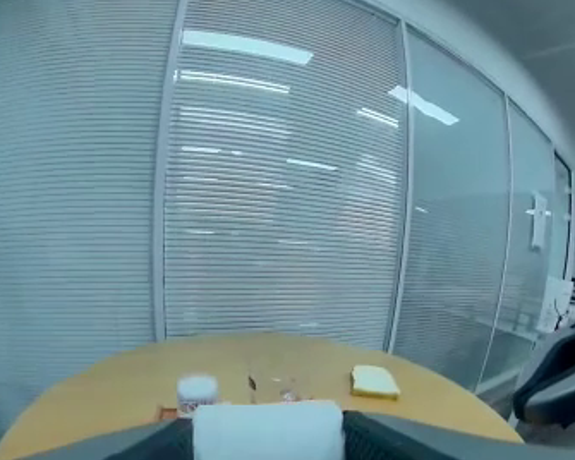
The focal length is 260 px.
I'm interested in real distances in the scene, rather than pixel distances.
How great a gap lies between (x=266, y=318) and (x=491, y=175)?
1.696 m

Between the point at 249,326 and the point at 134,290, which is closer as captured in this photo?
the point at 134,290

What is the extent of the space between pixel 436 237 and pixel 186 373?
1.339 meters

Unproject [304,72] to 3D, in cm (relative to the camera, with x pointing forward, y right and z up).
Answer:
(106.7, 8.0, 67.4)

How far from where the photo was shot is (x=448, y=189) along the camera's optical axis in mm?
1347

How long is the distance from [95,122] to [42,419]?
931 mm

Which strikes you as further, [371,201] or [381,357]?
[371,201]

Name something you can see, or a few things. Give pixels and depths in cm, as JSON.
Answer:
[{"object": "jar", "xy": [194, 393], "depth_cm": 25.9}, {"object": "white roll", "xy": [265, 452], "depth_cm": 7.1}]

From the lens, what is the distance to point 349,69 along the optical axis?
3.760 feet

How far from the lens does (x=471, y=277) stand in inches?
56.22

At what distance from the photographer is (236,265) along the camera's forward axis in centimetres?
95.5

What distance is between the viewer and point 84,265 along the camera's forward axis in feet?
2.486

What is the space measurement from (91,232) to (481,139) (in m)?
2.133

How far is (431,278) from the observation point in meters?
1.295

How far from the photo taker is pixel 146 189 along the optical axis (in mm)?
849

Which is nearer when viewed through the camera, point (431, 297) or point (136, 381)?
point (136, 381)

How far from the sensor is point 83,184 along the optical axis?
0.767m

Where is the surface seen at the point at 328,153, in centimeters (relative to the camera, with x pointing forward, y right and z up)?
(109.7, 17.3, 32.2)
